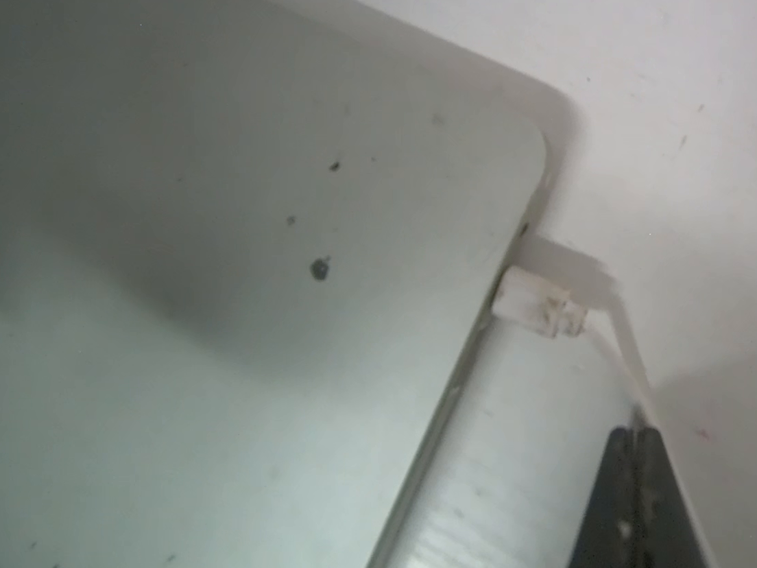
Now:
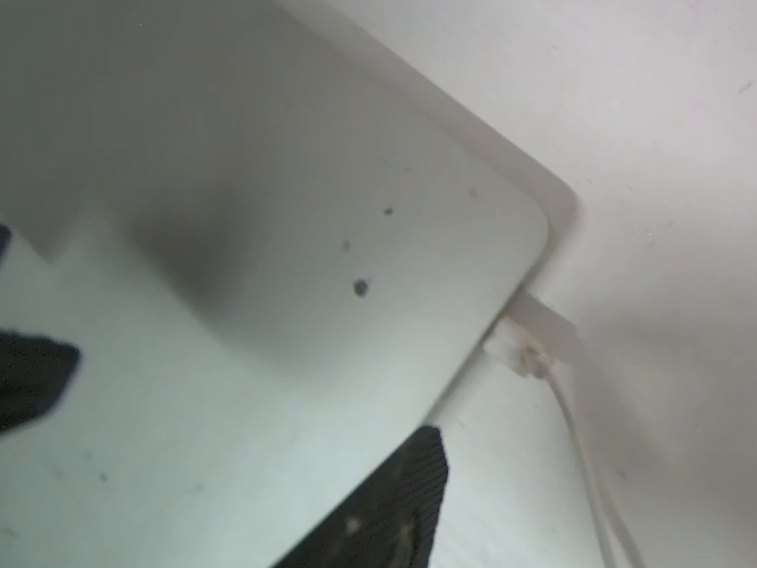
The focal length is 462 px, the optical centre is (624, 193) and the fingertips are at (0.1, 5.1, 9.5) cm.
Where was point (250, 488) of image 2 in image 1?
[234, 546]
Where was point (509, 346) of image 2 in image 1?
[526, 303]
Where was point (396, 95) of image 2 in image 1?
[320, 27]
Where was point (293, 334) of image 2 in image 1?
[264, 340]
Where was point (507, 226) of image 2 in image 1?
[491, 154]
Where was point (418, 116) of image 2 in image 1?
[348, 40]
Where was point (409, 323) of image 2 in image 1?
[391, 300]
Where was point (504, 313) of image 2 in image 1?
[509, 263]
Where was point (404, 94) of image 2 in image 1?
[331, 23]
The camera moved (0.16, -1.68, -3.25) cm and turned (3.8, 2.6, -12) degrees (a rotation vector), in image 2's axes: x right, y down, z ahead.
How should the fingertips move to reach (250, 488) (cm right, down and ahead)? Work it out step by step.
In image 1: (234, 546)
Lens distortion: small
Without the rotation = (234, 546) rotated by (-3.8, -2.6, 12) degrees = (99, 513)
Shift in x = 99 - 250 = -151 px
Pixels from centre = 99 - 624 = -525 px
Depth = (focal length * move right - pixels from centre * move ahead) / shift = (462 * 0.16 - (-525) * (-3.25)) / (-151) = (73.92 - 1706.25) / (-151) = -1632.33 / (-151) = 10.8 cm
Right of the camera ~ -8.8 cm
Down from the camera ~ 6.4 cm
Offset = (right, down, depth) - fingertips = (-8.8, 6.4, 10.8) - (0.1, 5.1, 9.5) = (-8.9, 1.3, 1.3) cm
Between the fingers? no
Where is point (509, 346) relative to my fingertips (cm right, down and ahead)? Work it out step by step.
In image 1: (526, 303)
Lens distortion: small, but non-square pixels can throw off triangulation
Depth by eye ~ 12.8 cm
Right of the camera ~ -3.2 cm
Down from the camera ~ 4.0 cm
Offset = (right, down, depth) - fingertips = (-3.2, 4.0, 12.8) - (0.1, 5.1, 9.5) = (-3.3, -1.1, 3.3) cm
Between the fingers? no
